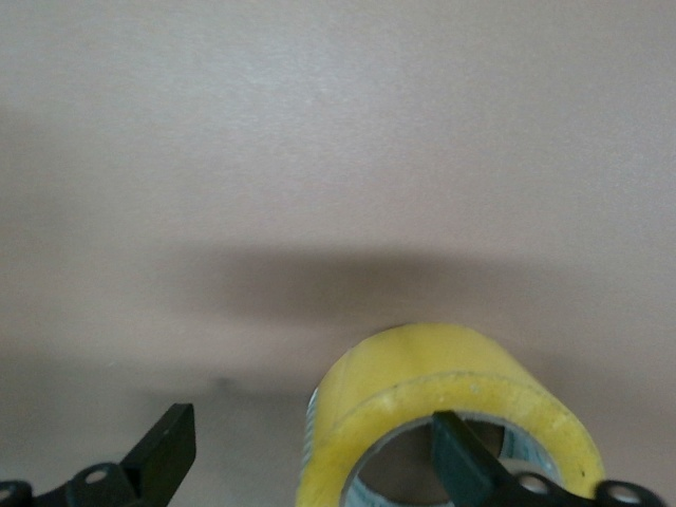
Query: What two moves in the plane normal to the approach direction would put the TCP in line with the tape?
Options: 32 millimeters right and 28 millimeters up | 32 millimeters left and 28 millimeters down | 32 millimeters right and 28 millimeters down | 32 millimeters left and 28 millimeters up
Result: 32 millimeters right and 28 millimeters up
